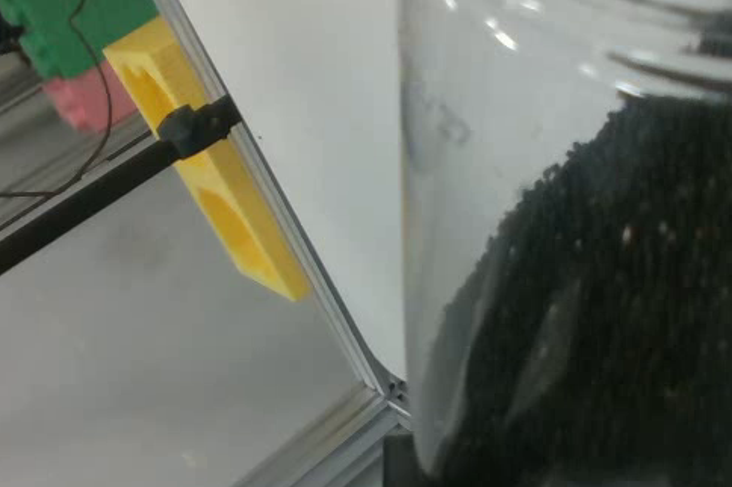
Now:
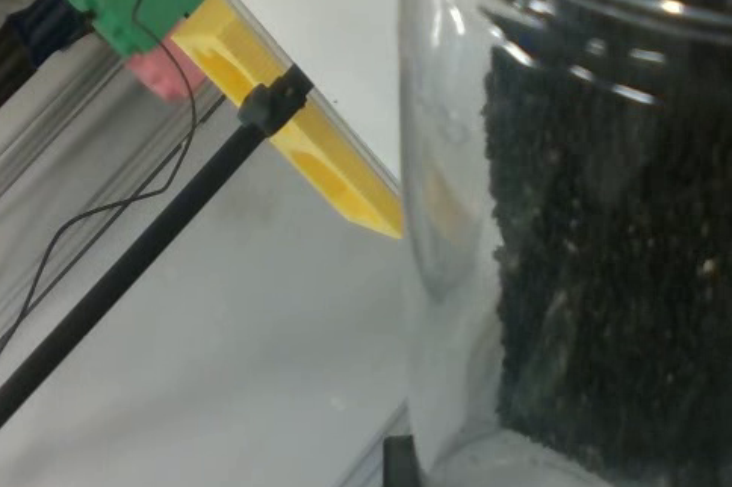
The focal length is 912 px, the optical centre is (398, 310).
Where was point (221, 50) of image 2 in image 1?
[151, 70]
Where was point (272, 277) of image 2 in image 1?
[147, 321]
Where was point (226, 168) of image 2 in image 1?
[131, 179]
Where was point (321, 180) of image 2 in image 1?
[223, 226]
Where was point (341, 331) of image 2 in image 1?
[207, 388]
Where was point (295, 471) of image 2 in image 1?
out of view
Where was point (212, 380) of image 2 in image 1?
[57, 414]
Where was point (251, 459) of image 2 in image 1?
out of view
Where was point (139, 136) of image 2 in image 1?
[38, 161]
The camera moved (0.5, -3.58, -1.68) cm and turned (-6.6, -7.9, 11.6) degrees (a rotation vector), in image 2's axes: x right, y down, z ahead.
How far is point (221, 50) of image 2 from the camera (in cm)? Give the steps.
In image 1: (151, 70)
Lens distortion: small
With the camera's turn undone = (151, 70) rotated by (6.6, 7.9, -11.6) degrees = (222, 7)
Disparity in y = 7 − 50 = -43 px
Pixels from centre = 7 − 310 = -303 px
Depth = (focal length × move down − pixels from centre × move ahead) ÷ disparity = (912 × (-3.58) − (-303) × (-1.68)) ÷ (-43) = (-3264.96 − 509.04) ÷ (-43) = -3774 ÷ (-43) = 87.8 cm
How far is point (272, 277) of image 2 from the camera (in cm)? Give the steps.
In image 1: (147, 321)
Lens distortion: small
With the camera's turn undone = (147, 321) rotated by (6.6, 7.9, -11.6) degrees = (274, 254)
Disparity in y = 254 − 277 = -23 px
Pixels from centre = 254 − 310 = -56 px
Depth = (focal length × move down − pixels from centre × move ahead) ÷ disparity = (912 × (-3.58) − (-56) × (-1.68)) ÷ (-23) = (-3264.96 − 94.08) ÷ (-23) = -3359.04 ÷ (-23) = 146.0 cm
